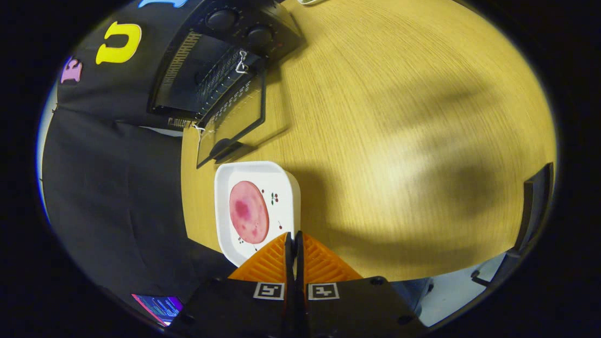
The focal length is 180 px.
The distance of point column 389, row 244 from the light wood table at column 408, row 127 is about 13.4 centimetres.
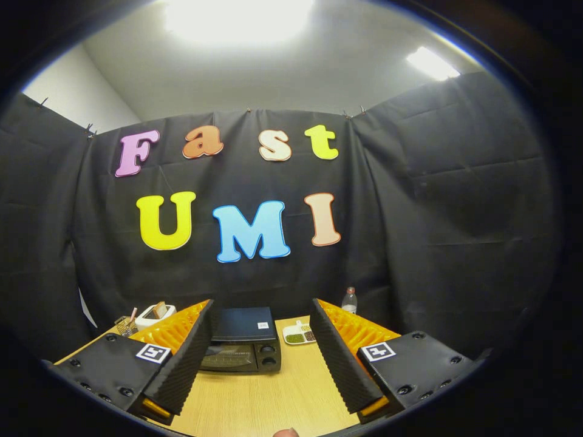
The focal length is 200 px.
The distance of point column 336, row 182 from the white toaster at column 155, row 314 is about 112.9 centimetres.
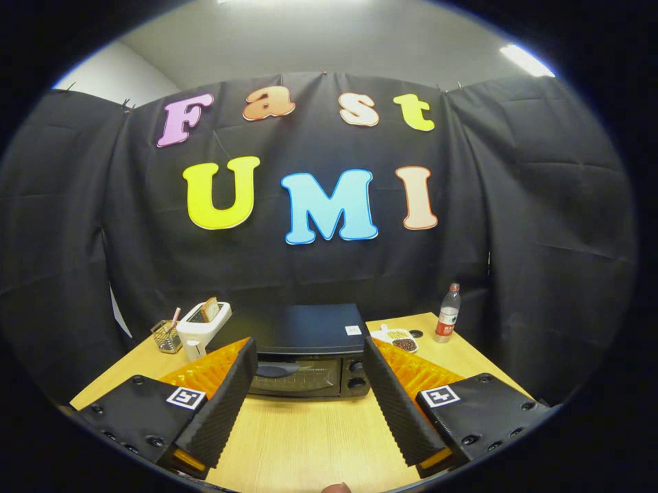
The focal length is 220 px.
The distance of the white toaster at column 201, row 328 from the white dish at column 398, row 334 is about 57.2 centimetres.
